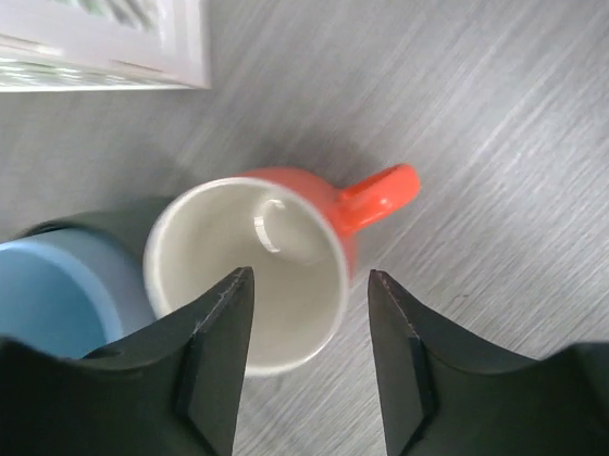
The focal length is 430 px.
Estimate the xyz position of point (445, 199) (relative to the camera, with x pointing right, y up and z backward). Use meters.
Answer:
(0.081, 0.017, -0.242)

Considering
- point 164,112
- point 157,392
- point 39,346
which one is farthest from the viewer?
point 164,112

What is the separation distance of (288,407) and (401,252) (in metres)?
0.14

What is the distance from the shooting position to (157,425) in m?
0.06

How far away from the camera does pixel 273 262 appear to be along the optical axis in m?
0.25

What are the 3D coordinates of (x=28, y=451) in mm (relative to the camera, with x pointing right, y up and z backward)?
(-26, -21, -40)

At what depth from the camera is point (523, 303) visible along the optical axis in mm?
247

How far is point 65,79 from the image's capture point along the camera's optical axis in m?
0.22

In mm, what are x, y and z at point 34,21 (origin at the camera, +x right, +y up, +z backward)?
(-83, 64, -132)

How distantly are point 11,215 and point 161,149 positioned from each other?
0.13 m

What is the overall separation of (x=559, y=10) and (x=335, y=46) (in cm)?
11.5

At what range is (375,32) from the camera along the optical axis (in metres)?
0.23

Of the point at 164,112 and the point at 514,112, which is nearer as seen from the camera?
the point at 514,112

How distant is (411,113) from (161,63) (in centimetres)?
13.2

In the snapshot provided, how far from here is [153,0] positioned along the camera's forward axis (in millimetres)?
193

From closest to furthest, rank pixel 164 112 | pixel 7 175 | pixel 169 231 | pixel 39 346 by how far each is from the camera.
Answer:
pixel 169 231 → pixel 39 346 → pixel 164 112 → pixel 7 175

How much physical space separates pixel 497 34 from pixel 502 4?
14 millimetres

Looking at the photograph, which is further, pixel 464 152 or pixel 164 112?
pixel 164 112

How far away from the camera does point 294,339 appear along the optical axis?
18.3 cm

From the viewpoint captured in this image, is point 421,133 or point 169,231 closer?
point 169,231

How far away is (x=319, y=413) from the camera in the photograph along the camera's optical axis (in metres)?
0.29

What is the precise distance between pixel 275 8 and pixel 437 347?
219mm

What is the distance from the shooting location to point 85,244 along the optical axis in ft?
0.61
